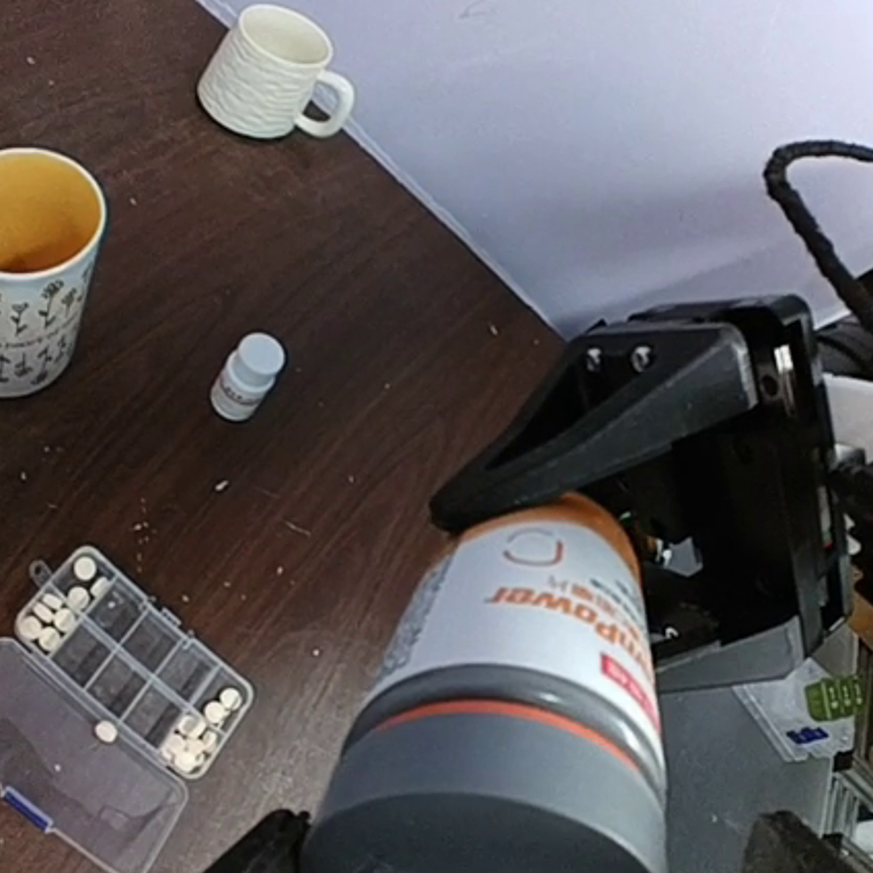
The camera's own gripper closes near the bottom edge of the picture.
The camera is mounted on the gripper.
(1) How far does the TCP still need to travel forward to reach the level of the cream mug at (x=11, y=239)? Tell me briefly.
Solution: 263 millimeters along the approach axis.
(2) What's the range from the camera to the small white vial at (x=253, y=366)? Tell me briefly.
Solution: 382 millimeters.
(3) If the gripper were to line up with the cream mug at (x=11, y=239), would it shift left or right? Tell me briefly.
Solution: Left, that's it.
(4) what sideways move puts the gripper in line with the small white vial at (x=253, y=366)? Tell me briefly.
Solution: Best guess: 165 millimeters to the left.
